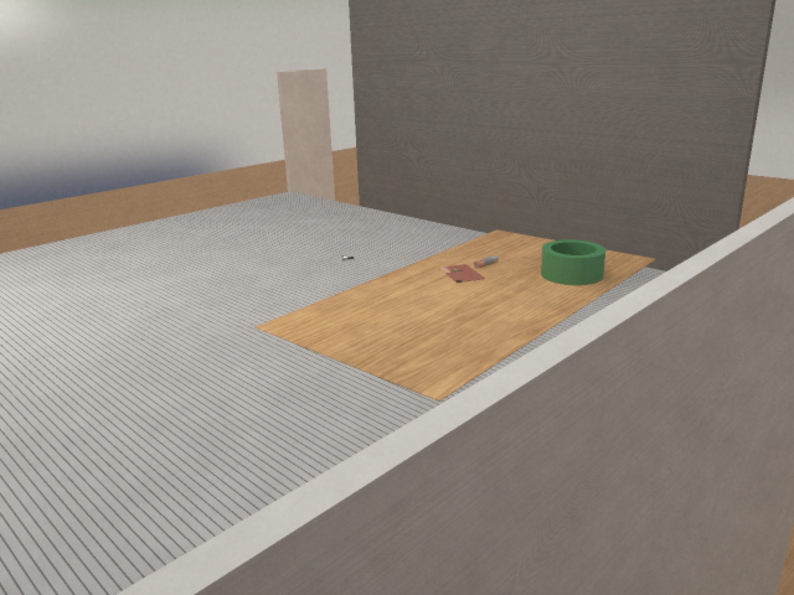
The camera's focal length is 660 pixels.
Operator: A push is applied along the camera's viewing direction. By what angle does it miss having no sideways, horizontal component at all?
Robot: 69°
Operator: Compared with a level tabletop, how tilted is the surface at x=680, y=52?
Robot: 90°
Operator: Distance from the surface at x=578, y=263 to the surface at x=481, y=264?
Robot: 180 millimetres
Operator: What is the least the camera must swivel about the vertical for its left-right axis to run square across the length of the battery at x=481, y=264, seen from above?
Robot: 53°
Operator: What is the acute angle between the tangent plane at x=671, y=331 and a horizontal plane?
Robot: 90°
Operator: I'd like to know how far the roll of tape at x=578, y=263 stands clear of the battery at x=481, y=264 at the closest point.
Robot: 86 millimetres
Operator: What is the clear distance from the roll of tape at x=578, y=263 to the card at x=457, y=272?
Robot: 98 millimetres
